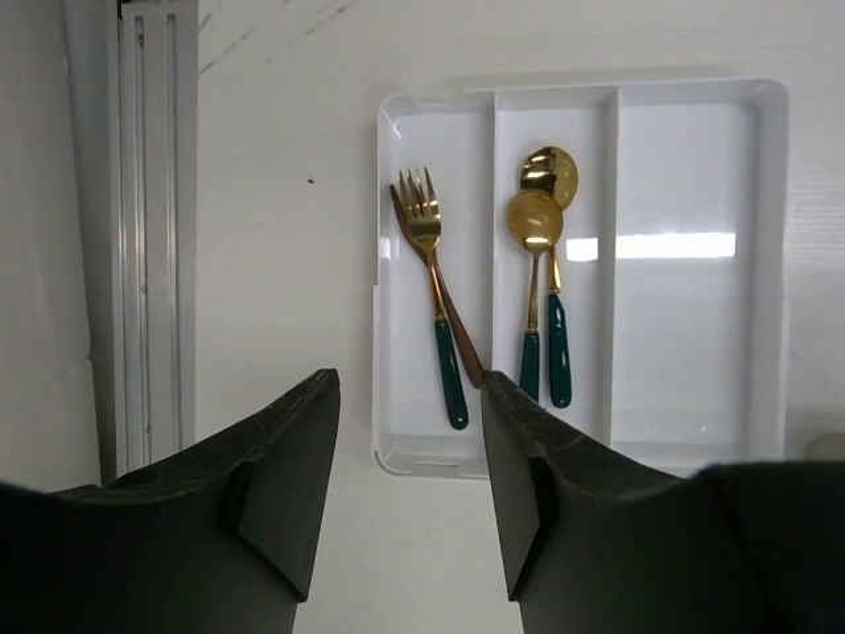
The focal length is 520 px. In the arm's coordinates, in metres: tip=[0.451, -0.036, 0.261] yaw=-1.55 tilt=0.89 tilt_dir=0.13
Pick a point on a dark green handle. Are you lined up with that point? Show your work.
Dark green handle: pixel (453, 390)
Going straight down, the gripper lands at: (460, 343)
Offset right in the picture ~ -0.006 m
Offset up in the picture ~ -0.035 m
Picture right, in the arm's axes = (cos(yaw), sin(yaw)) = (cos(-1.55), sin(-1.55)) = (0.021, -1.000)
Picture up, in the arm's axes = (-sin(yaw), cos(yaw)) = (1.000, 0.021)
Move = offset right * picture right + offset up * picture up = -0.006 * (0.021, -1.000) + (-0.035) * (1.000, 0.021) = (-0.035, 0.005) m
New position = tip + move = (0.451, -0.036) + (-0.035, 0.005) = (0.416, -0.031) m
Distance to move = sqrt((-0.035)**2 + 0.005**2) = 0.035 m
Lined up (within 0.02 m)? 0.035 >= 0.02, so no
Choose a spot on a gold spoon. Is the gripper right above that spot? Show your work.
Gold spoon: pixel (535, 218)
Going straight down, the gripper lands at: (460, 343)
Offset right in the picture ~ 0.054 m
Offset up in the picture ~ 0.088 m
Picture right, in the arm's axes = (cos(yaw), sin(yaw)) = (cos(-1.55), sin(-1.55)) = (0.021, -1.000)
Picture up, in the arm's axes = (-sin(yaw), cos(yaw)) = (1.000, 0.021)
Move = offset right * picture right + offset up * picture up = 0.054 * (0.021, -1.000) + 0.088 * (1.000, 0.021) = (0.089, -0.052) m
New position = tip + move = (0.451, -0.036) + (0.089, -0.052) = (0.540, -0.088) m
Distance to move = sqrt(0.089**2 + (-0.052)**2) = 0.103 m
Lined up (within 0.02 m)? 0.103 >= 0.02, so no
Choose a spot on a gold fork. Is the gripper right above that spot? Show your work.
Gold fork: pixel (420, 205)
Going straight down, the gripper lands at: (460, 343)
Offset right in the picture ~ -0.028 m
Offset up in the picture ~ 0.101 m
Picture right, in the arm's axes = (cos(yaw), sin(yaw)) = (cos(-1.55), sin(-1.55)) = (0.021, -1.000)
Picture up, in the arm's axes = (-sin(yaw), cos(yaw)) = (1.000, 0.021)
Move = offset right * picture right + offset up * picture up = -0.028 * (0.021, -1.000) + 0.101 * (1.000, 0.021) = (0.100, 0.030) m
New position = tip + move = (0.451, -0.036) + (0.100, 0.030) = (0.551, -0.006) m
Distance to move = sqrt(0.100**2 + 0.030**2) = 0.104 m
Lined up (within 0.02 m)? 0.104 >= 0.02, so no
